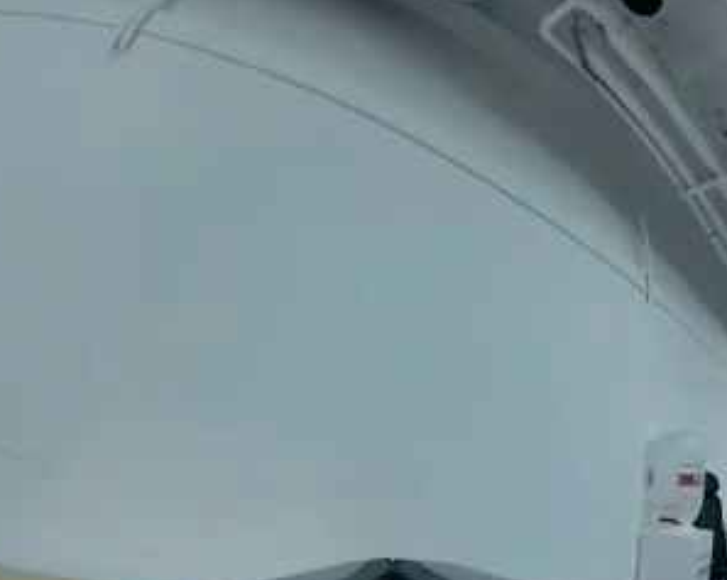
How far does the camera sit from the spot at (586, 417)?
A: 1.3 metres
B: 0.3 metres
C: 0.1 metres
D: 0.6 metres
A
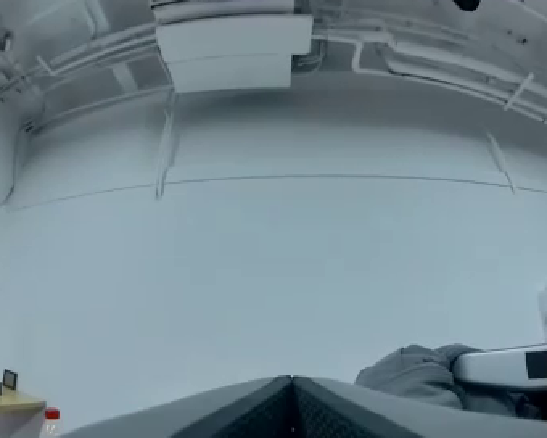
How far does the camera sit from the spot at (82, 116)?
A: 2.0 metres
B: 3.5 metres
A
